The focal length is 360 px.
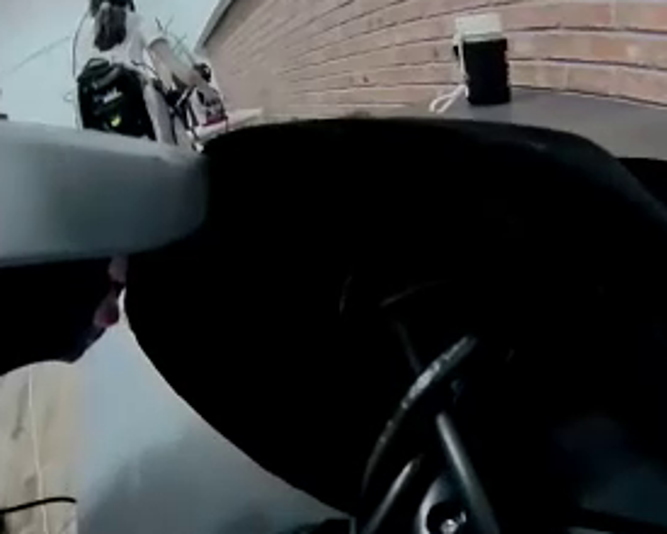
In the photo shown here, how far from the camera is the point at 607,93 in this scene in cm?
53.2

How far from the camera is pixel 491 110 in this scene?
56.9 centimetres

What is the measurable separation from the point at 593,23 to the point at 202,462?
31.87 inches

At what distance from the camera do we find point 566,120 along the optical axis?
1.448 ft

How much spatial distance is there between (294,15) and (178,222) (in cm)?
193.9

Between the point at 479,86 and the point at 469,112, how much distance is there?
7.8cm

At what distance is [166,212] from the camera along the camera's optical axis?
81 millimetres

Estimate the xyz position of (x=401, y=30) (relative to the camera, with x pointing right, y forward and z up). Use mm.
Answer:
(163, 1013, 703)

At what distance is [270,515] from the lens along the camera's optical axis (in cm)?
13.0

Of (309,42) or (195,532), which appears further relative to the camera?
(309,42)

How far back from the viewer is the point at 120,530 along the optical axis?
0.450ft

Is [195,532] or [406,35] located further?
[406,35]

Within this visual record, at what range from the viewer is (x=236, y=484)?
13.9 centimetres

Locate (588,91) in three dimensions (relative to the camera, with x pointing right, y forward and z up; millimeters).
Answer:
(450, 568, 359)

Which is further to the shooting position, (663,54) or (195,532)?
(663,54)

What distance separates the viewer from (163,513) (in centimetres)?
13.7

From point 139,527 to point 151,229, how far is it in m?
0.14

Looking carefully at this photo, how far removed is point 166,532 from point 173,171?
0.464 ft

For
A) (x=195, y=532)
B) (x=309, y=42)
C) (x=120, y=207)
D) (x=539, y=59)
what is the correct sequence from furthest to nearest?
(x=309, y=42) > (x=539, y=59) > (x=195, y=532) > (x=120, y=207)

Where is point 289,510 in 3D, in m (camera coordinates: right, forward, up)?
(-0.022, 0.128, -0.095)

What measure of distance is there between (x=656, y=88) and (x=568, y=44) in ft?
0.64

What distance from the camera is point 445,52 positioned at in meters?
0.89

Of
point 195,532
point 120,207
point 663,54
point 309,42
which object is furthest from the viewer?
point 309,42
